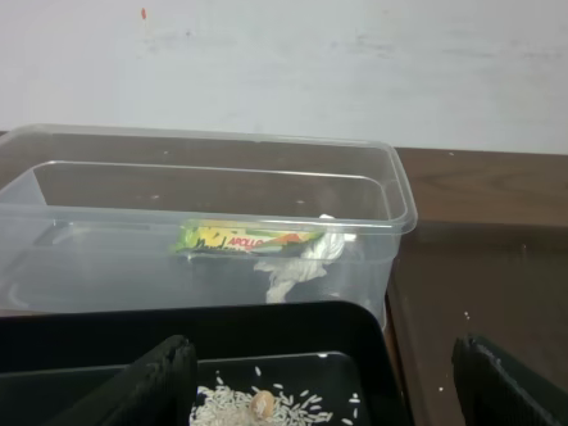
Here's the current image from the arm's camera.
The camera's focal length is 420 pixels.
is the black tray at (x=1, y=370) on the gripper's right side
Write 1 for yes and 0 for no. 0
Forward gap along the gripper's pointing direction between gripper tips and the black tray? No need to be exact. Answer in a sentence. The black tray is 12cm ahead.
